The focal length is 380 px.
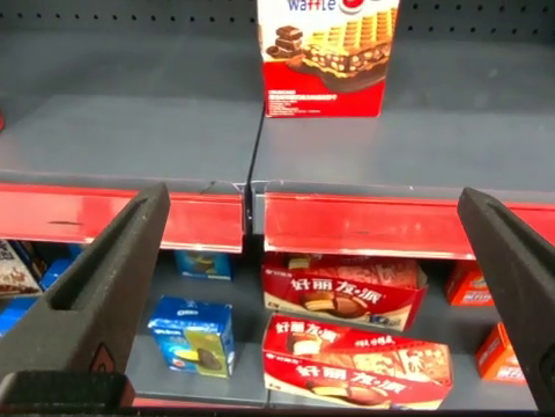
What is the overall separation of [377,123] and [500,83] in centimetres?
14.6

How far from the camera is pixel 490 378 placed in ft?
1.697

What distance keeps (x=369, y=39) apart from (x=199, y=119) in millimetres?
141

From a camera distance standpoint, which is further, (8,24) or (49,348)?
(8,24)

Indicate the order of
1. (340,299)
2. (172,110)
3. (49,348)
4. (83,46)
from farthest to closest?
(340,299) → (83,46) → (172,110) → (49,348)

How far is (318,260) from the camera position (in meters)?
0.551

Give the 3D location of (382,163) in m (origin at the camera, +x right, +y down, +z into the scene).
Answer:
(0.072, -0.030, 0.256)

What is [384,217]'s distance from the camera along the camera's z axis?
23.8 centimetres

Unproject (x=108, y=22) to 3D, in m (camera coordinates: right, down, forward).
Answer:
(-0.197, -0.217, 0.449)

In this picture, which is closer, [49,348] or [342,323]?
[49,348]

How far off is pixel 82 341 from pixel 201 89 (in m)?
0.306

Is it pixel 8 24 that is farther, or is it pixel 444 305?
pixel 444 305

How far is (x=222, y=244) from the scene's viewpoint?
9.91 inches

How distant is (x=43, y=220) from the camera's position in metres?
0.259

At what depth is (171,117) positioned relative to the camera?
0.309 m

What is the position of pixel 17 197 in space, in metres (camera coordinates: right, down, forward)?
(-0.169, -0.007, 0.254)

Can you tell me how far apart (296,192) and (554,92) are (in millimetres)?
270

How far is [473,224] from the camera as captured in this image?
4.44 inches

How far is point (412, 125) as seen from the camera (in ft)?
0.962

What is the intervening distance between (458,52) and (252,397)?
1.629ft

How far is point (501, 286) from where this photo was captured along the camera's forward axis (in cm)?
9.8

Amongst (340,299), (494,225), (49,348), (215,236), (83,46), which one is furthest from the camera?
(340,299)
